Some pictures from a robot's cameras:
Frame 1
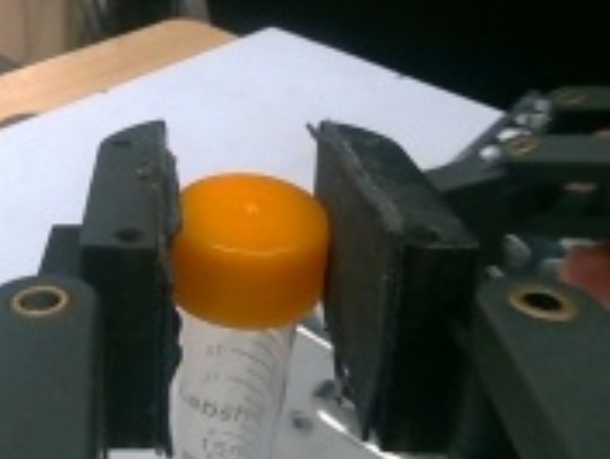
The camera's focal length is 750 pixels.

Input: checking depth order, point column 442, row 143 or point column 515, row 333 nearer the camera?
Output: Point column 515, row 333
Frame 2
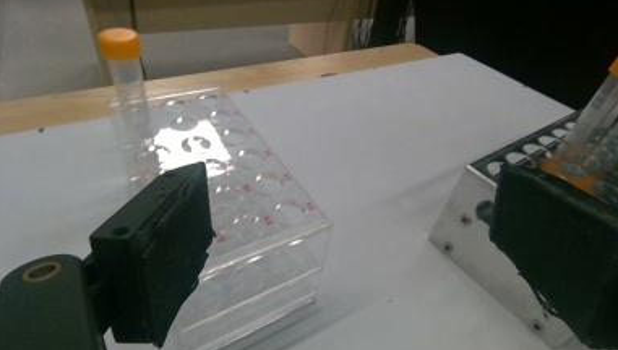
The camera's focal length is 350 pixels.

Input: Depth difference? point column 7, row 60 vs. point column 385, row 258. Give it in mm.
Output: 1525 mm
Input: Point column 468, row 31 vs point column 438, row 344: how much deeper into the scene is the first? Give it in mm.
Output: 1021 mm
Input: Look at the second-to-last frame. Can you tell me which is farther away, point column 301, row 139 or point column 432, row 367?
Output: Point column 301, row 139
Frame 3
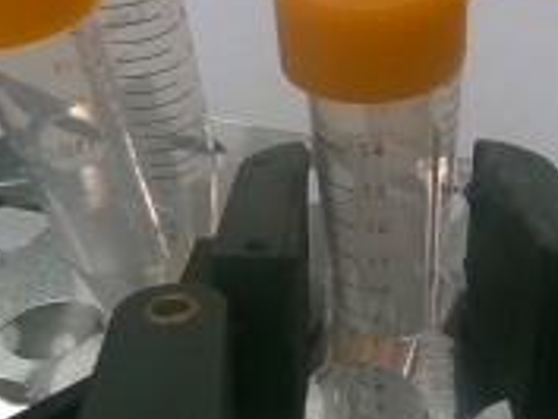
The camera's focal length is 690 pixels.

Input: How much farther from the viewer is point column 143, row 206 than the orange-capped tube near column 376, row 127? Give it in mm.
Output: 34 mm
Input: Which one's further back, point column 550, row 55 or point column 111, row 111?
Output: Point column 550, row 55
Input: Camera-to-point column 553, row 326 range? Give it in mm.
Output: 75 mm
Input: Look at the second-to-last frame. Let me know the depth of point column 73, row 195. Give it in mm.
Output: 264 mm
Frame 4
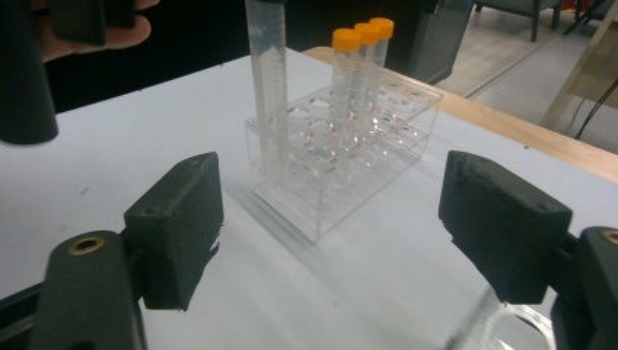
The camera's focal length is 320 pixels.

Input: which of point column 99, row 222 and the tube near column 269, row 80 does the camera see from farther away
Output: Point column 99, row 222
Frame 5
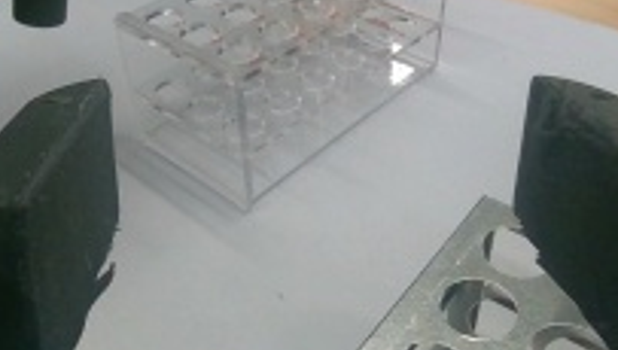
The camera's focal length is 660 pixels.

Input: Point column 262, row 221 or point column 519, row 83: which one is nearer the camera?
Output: Point column 262, row 221
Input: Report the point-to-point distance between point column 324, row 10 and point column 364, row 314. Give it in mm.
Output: 135 mm
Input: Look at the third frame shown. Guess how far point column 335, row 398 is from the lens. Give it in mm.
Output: 89 mm
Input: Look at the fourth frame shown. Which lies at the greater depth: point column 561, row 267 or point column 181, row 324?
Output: Point column 181, row 324
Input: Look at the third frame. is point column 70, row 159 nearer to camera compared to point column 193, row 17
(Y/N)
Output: Y
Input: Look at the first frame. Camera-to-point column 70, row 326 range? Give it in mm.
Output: 66 mm
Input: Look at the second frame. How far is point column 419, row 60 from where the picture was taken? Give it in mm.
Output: 552 mm
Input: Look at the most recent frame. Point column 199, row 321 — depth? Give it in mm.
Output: 254 mm
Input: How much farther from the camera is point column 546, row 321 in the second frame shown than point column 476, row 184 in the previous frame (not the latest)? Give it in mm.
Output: 123 mm
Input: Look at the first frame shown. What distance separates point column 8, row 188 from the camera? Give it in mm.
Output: 391 mm
